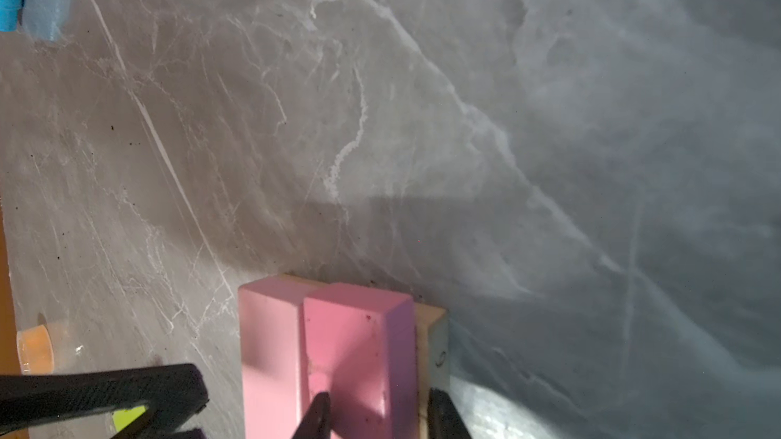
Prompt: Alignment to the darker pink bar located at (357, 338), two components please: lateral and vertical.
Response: Left 0.005 m, up 0.019 m

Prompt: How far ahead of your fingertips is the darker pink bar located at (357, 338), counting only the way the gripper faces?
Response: 0.005 m

